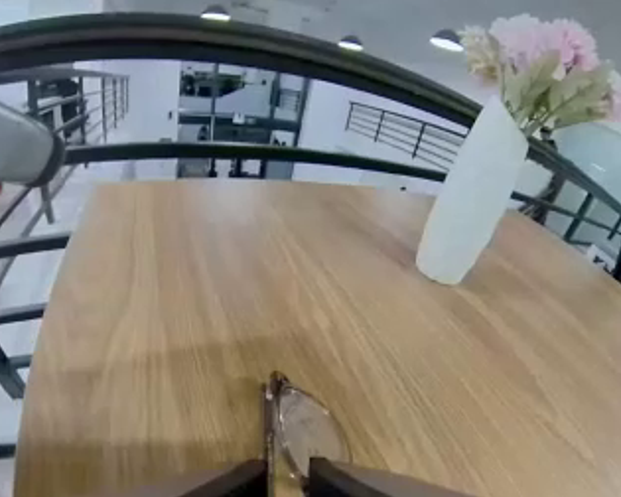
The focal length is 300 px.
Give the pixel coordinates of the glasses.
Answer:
(300, 434)

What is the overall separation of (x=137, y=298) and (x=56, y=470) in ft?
0.44

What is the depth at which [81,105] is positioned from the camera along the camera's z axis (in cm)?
212.4

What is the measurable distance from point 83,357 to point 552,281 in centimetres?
64.4

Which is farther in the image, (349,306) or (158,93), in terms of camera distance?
(158,93)

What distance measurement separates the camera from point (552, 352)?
0.26 meters

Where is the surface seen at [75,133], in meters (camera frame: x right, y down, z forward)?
(-1.899, -1.049, 2.058)

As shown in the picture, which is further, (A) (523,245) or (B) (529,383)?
(A) (523,245)

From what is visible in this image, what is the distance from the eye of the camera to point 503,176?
0.27 meters

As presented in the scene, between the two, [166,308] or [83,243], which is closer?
[166,308]

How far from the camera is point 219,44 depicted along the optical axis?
1.533 ft

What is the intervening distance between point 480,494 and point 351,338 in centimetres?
13.5

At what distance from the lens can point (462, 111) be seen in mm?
749

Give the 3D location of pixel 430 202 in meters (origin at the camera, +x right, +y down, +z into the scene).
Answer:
(0.265, -0.108, 0.651)

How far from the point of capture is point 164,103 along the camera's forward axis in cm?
467.6

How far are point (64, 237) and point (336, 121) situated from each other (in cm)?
617.2

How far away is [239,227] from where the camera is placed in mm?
341

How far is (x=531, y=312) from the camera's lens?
32.4cm
